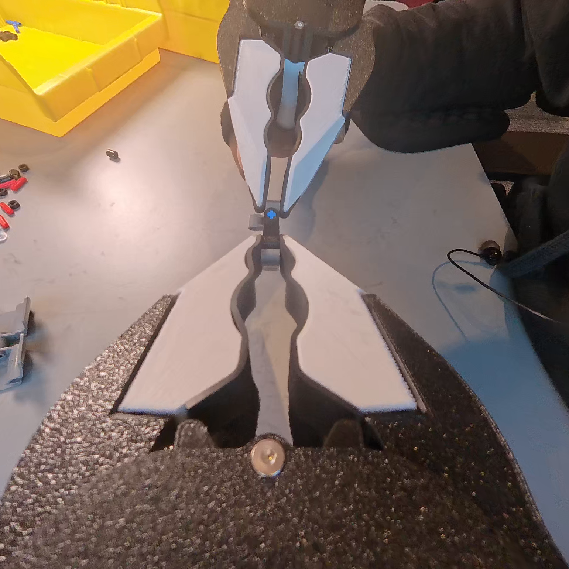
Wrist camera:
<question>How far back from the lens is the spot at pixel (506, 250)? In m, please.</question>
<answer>0.258 meters</answer>
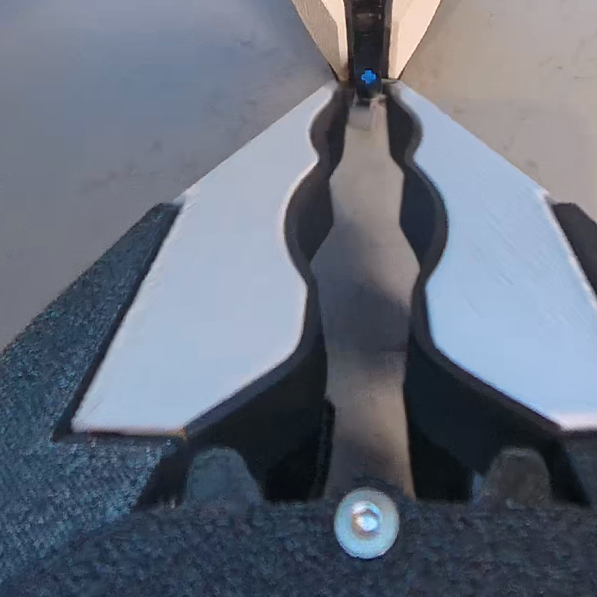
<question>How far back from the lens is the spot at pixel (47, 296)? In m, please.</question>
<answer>0.178 meters</answer>
